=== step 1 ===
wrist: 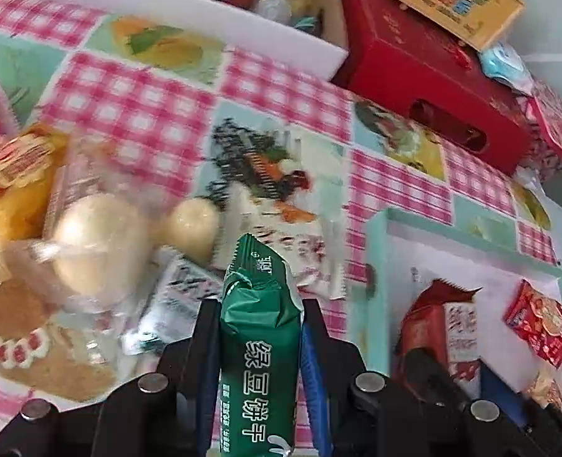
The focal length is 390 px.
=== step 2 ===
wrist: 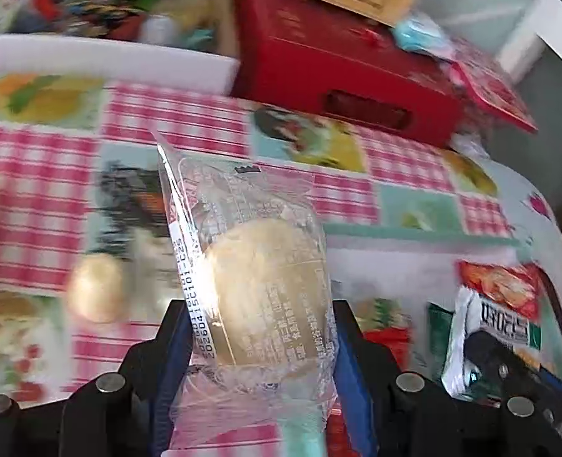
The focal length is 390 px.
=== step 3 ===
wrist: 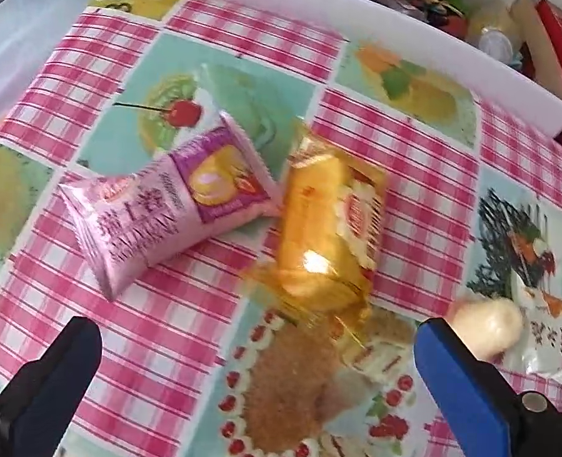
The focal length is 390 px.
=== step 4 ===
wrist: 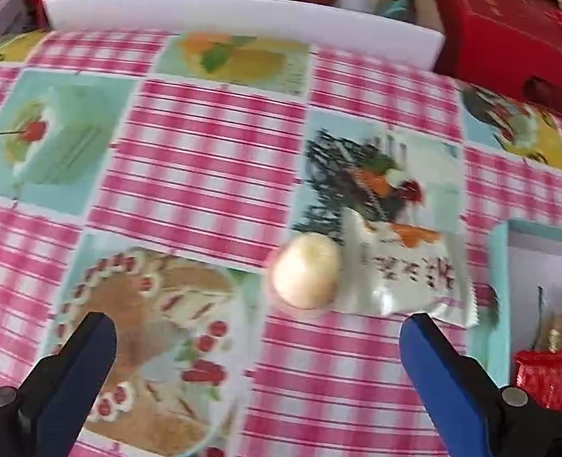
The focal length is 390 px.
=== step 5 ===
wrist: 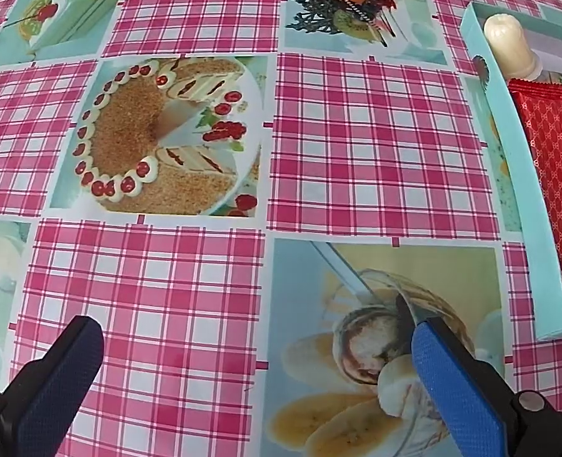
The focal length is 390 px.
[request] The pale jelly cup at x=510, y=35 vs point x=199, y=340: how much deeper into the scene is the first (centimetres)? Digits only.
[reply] 3.0
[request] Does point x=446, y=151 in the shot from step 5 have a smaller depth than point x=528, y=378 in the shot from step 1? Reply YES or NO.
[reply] YES
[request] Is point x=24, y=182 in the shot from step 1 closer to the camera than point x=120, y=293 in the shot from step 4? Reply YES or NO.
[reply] YES
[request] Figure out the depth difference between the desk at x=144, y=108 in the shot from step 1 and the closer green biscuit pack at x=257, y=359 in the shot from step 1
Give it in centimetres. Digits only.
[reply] 15.8
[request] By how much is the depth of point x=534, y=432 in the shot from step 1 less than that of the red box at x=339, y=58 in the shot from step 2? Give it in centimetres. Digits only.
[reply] 28.7
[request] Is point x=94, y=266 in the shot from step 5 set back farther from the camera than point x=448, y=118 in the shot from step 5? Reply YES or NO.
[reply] NO
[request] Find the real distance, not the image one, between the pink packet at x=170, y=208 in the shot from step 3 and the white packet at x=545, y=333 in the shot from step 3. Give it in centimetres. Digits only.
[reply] 23.8
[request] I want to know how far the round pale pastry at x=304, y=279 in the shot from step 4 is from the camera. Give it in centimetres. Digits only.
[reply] 19.4
